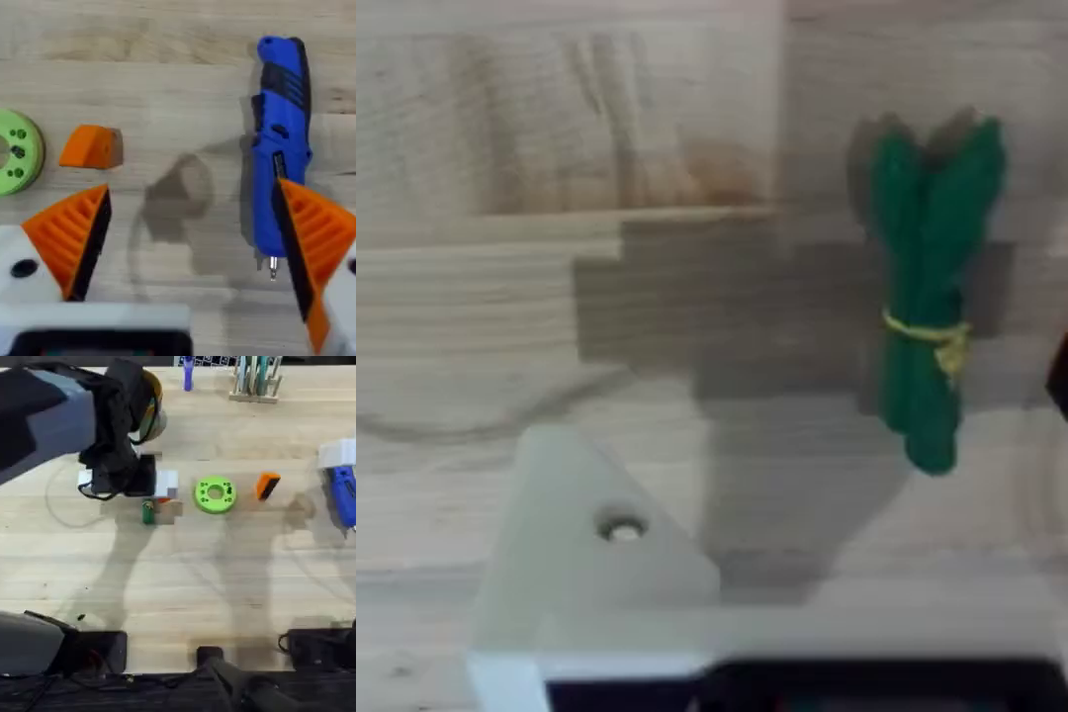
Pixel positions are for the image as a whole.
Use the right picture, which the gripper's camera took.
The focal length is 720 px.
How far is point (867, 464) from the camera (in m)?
0.256
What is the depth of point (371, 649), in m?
0.279
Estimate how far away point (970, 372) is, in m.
0.242
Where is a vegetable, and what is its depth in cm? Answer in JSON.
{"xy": [930, 297], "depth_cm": 20.9}
